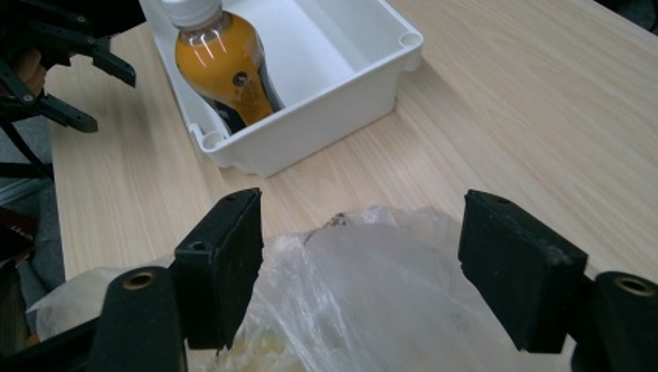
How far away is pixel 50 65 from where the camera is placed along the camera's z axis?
1.081ft

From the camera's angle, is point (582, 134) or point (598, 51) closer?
point (582, 134)

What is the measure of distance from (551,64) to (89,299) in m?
0.426

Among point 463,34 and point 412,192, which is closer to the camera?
point 412,192

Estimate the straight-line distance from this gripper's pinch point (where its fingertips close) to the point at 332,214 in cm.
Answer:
18.4

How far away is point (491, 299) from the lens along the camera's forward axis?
0.086 meters

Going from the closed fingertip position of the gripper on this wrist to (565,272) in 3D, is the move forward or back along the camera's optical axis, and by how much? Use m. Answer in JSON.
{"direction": "back", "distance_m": 0.047}

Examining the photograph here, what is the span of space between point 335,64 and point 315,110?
13.3cm

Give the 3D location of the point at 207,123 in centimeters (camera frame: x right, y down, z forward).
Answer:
(-13.2, -6.8, 36.6)

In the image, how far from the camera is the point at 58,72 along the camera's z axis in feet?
1.511

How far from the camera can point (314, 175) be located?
0.317 m

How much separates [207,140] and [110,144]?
0.201 meters

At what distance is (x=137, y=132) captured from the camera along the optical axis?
1.256ft

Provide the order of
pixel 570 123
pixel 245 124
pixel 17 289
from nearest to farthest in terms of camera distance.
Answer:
pixel 245 124 → pixel 570 123 → pixel 17 289

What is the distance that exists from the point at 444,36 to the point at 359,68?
0.339ft

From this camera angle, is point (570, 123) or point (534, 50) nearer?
point (570, 123)

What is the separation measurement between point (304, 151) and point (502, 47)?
237 millimetres

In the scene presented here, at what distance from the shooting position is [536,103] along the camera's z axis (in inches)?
12.39

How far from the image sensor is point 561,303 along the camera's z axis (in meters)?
0.068

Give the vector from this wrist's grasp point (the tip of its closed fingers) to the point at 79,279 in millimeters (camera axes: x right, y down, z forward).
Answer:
(-149, 46, 76)

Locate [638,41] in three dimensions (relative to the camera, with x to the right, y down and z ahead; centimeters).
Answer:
(30.3, -14.2, 32.9)

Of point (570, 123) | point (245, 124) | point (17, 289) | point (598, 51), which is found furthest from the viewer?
point (17, 289)

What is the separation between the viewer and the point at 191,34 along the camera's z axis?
206mm

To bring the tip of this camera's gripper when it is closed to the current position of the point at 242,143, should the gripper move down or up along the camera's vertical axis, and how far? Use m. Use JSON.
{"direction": "up", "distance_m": 0.039}

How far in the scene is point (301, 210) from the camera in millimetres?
303

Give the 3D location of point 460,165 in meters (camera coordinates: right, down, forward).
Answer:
(0.116, -0.018, 0.298)

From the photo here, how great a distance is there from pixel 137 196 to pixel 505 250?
13.87 inches
